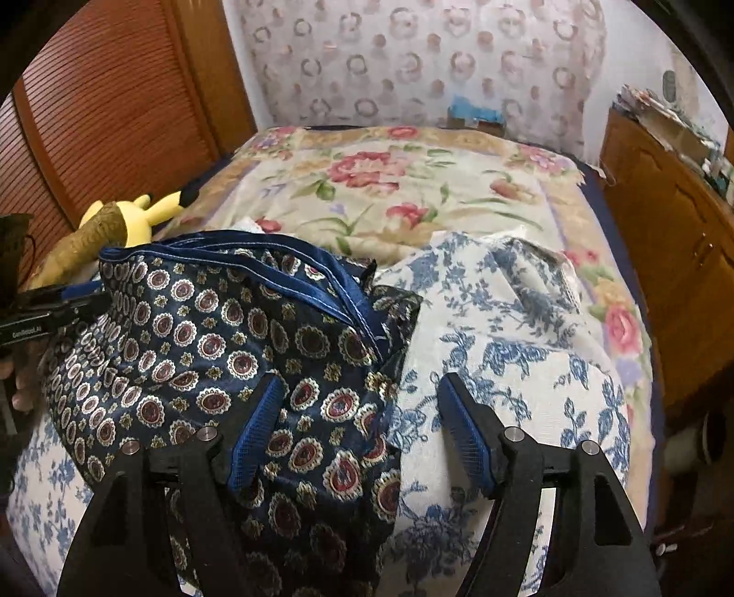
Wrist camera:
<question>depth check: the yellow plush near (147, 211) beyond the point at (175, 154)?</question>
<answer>No.</answer>
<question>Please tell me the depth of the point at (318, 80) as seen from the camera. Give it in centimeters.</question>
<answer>143.4cm or so.</answer>
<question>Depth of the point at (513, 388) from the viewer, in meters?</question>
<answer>Roughly 0.114m.</answer>
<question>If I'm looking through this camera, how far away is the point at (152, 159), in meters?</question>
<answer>Somewhere near 0.749m.</answer>
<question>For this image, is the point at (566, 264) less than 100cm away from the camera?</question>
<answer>Yes.</answer>
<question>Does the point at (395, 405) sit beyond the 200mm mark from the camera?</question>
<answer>No.</answer>
